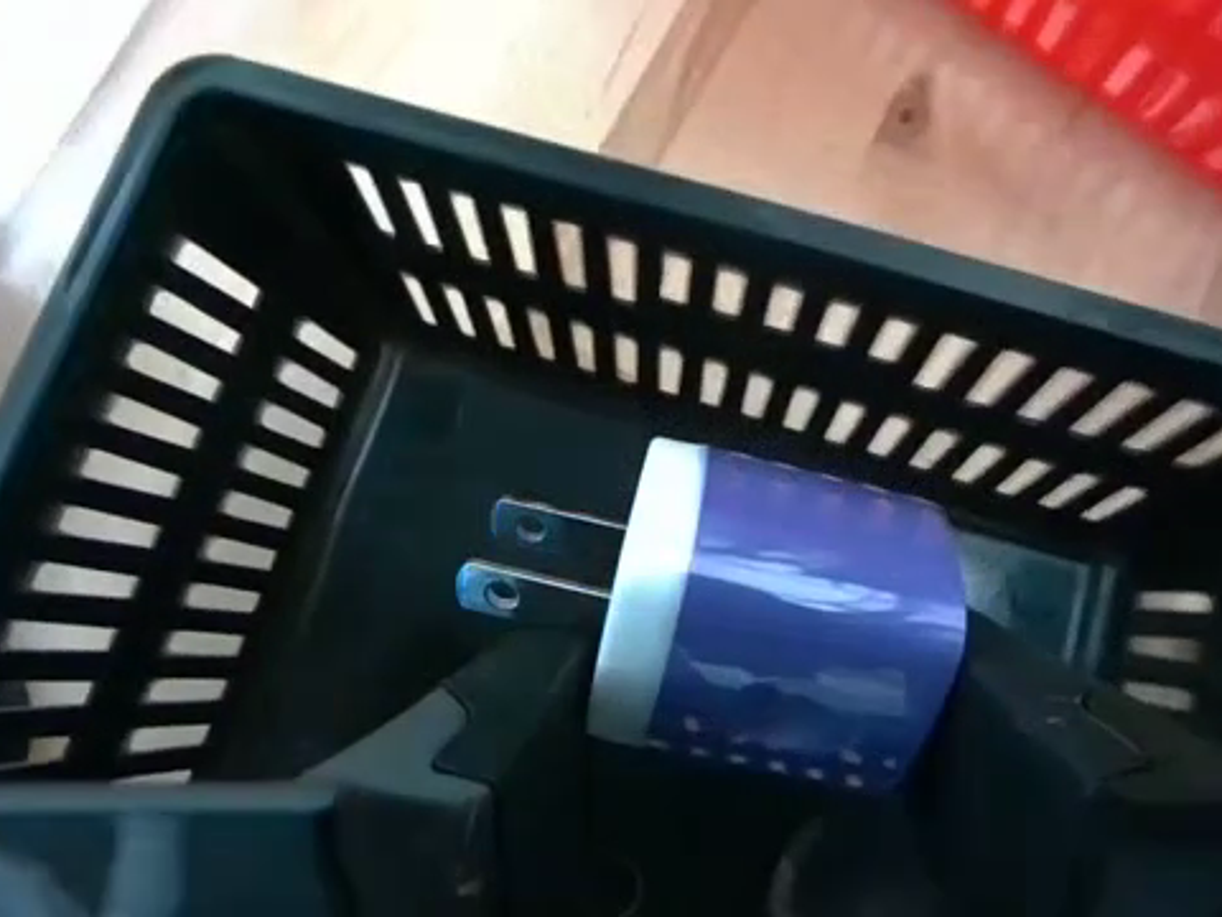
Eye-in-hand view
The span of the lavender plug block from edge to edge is 3cm.
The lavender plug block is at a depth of 8cm.
